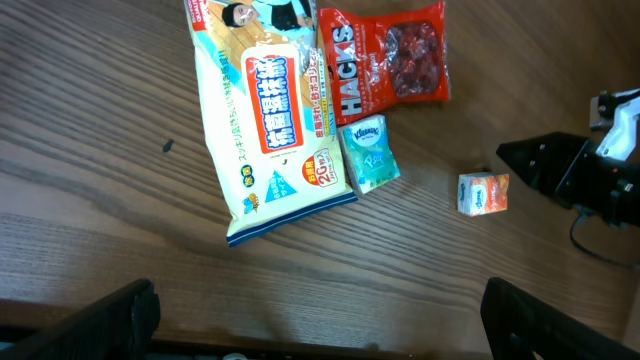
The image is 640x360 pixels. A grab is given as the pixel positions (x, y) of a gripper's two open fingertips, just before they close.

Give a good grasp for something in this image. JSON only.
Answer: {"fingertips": [[478, 217], [480, 166]]}

